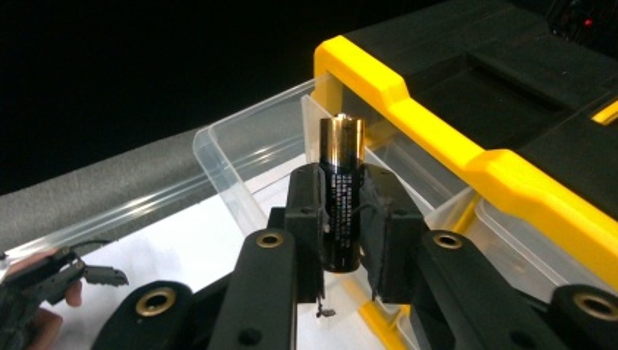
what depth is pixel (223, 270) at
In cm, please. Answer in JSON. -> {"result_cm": 43.7}
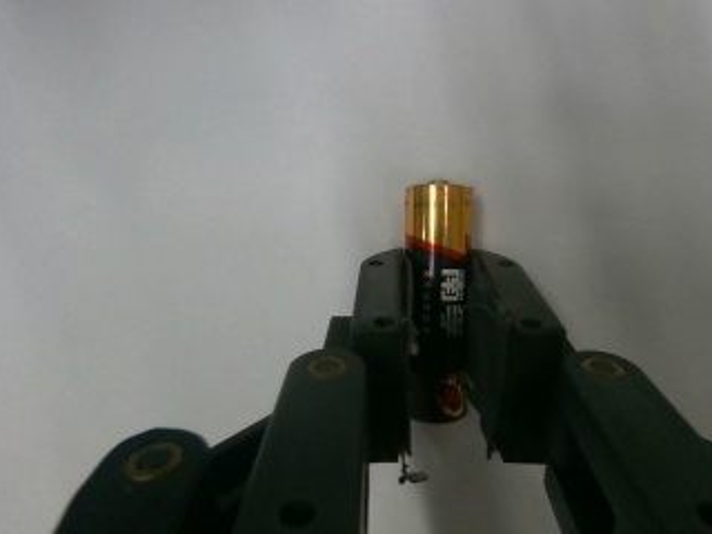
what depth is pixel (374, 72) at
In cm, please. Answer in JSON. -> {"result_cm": 11.3}
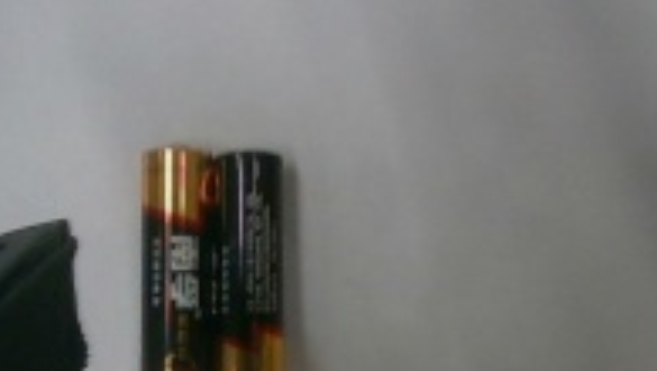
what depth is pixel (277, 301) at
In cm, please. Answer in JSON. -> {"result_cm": 14.4}
